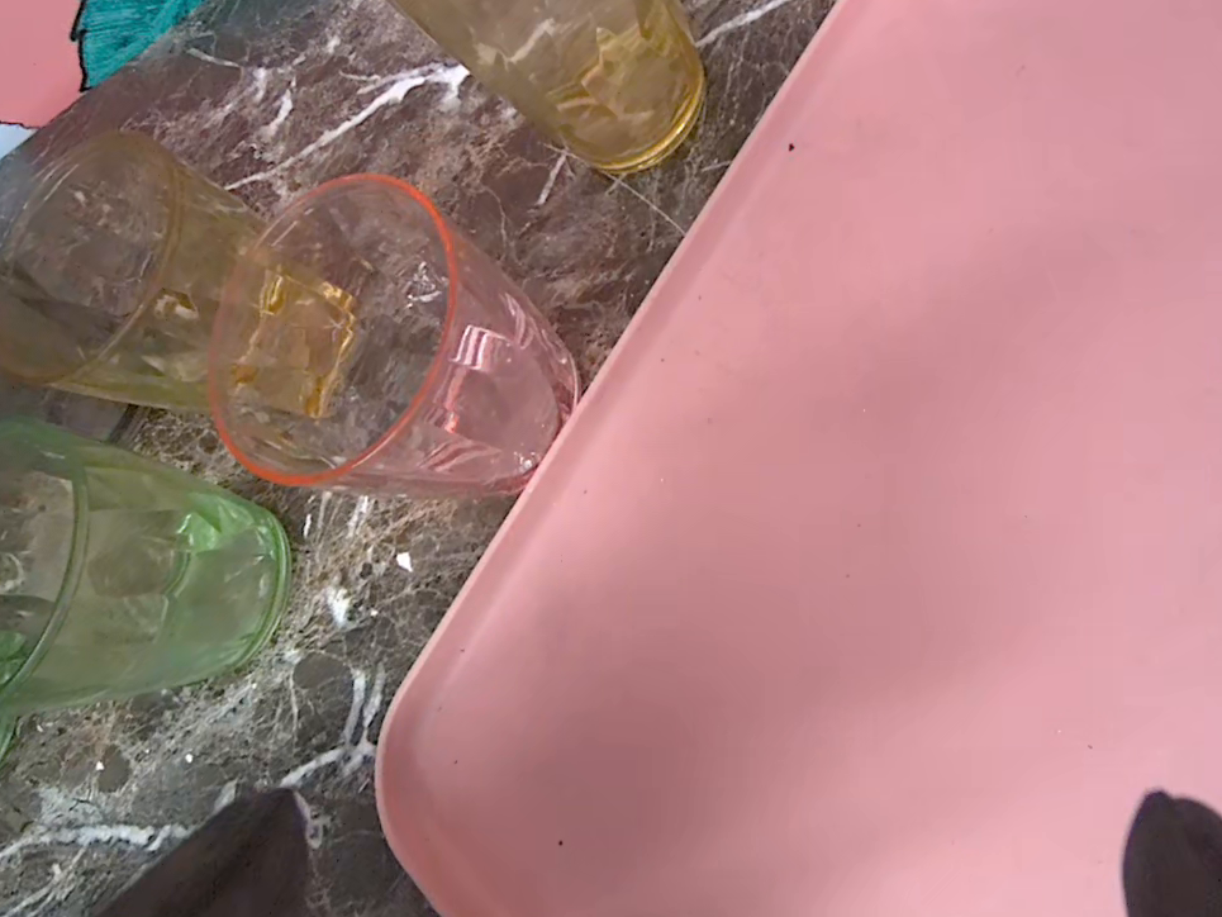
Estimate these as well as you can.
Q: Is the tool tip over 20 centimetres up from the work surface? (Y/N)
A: N
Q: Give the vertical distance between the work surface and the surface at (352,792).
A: 0.0 centimetres
